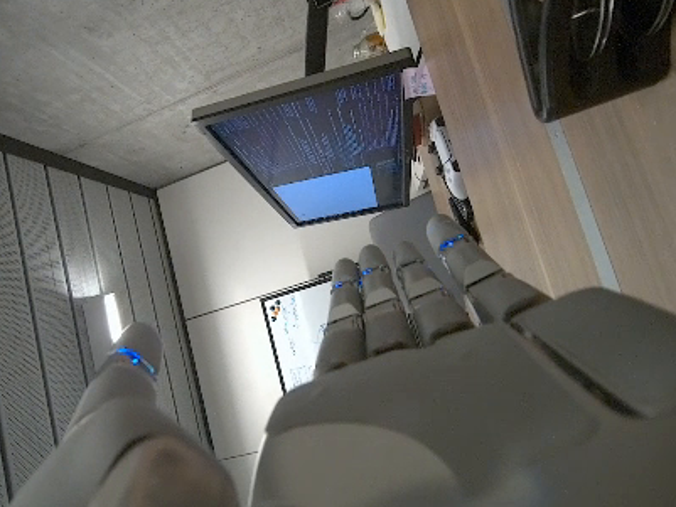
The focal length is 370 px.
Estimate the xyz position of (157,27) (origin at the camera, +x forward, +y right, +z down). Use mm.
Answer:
(1250, -633, -726)

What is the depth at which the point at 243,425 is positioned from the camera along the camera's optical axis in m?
2.252

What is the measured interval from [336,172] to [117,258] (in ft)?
5.177

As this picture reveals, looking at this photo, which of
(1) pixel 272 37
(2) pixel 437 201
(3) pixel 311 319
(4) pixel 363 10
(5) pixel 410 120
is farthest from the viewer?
(3) pixel 311 319

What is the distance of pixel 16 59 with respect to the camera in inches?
45.57

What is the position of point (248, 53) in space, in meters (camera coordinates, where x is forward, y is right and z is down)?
(1.527, -0.377, -0.767)

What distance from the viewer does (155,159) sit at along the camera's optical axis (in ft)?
6.709

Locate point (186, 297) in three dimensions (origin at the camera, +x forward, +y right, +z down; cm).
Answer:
(234.8, -99.8, 26.3)

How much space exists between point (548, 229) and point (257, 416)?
88.47 inches

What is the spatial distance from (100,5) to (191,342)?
175.4cm

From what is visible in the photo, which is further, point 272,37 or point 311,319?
point 311,319

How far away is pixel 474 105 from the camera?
407mm

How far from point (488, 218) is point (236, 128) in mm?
433

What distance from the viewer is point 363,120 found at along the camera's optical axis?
0.693 m

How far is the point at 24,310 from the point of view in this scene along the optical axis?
1.343 metres

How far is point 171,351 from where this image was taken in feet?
6.979

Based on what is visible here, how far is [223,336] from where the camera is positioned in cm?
230.4

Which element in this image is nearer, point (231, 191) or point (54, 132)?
point (54, 132)

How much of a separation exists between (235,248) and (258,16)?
4.265 feet

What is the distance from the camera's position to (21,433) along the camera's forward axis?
1215 mm

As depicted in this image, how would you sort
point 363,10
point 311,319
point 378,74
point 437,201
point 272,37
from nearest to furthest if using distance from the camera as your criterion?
point 378,74
point 437,201
point 363,10
point 272,37
point 311,319

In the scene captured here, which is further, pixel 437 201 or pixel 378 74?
pixel 437 201

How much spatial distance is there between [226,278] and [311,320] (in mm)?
674
